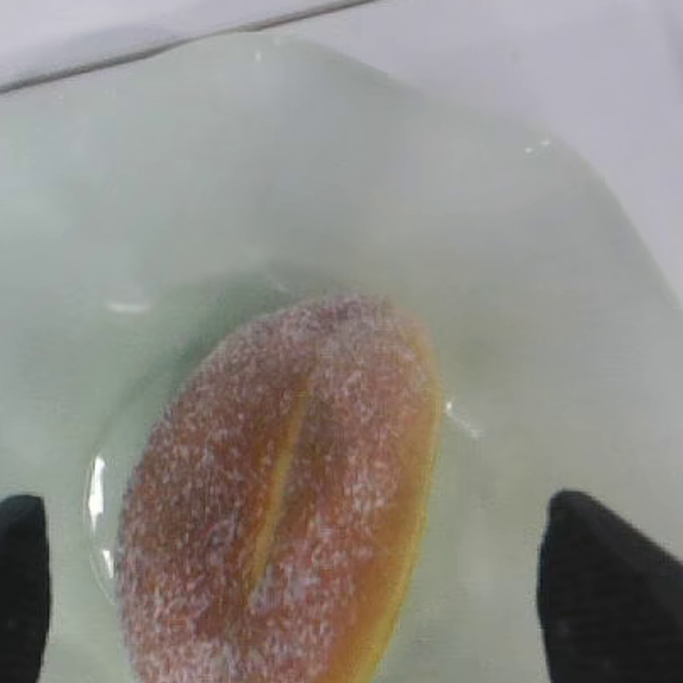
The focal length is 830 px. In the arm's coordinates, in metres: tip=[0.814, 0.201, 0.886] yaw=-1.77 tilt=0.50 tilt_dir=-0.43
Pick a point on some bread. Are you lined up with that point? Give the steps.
Bread: at (280, 512)
Spot straight below the gripper: (269, 524)
Offset right in the image ~ 0.003 m
Offset up in the image ~ 0.002 m
Image right, in the arm's axes = (cos(yaw), sin(yaw)) = (cos(-1.77), sin(-1.77)) = (-0.198, -0.980)
Image up, in the arm's axes = (-sin(yaw), cos(yaw)) = (0.980, -0.198)
Move = offset right * image right + offset up * image up = 0.003 * (-0.198, -0.980) + 0.002 * (0.980, -0.198) = (0.001, -0.003) m
Goal = tip + move = (0.814, 0.201) + (0.001, -0.003) = (0.815, 0.198) m
Length of the move = sqrt(0.001**2 + (-0.003)**2) = 0.003 m
Lined up (within 0.02 m)? 0.003 < 0.02, so yes
